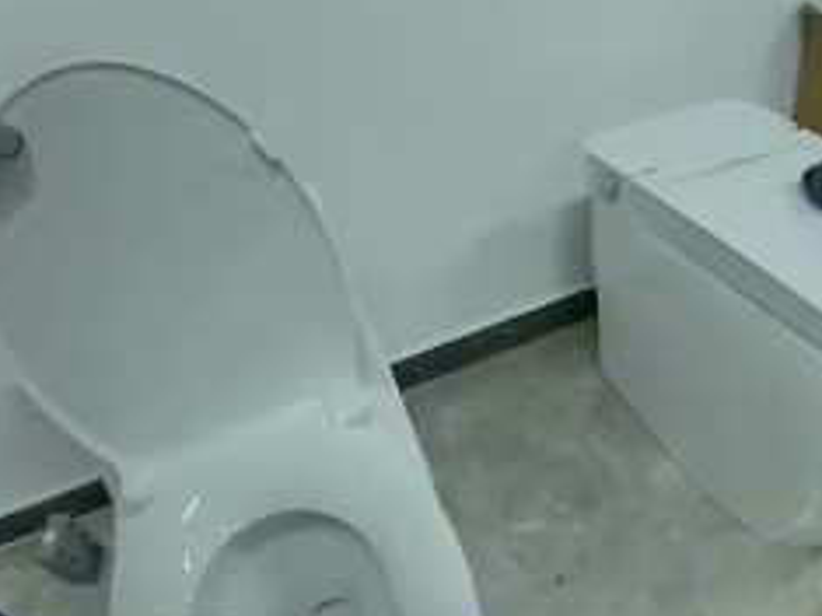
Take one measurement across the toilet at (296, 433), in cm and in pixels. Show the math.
Physical size ~ 37.4 cm
Opposite edges: (118, 506), (397, 393)
Size in the image = sqrt((397 - 118)**2 + (506 - 393)**2) = 301 px
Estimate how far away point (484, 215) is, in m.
0.969
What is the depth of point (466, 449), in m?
1.043
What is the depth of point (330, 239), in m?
0.574
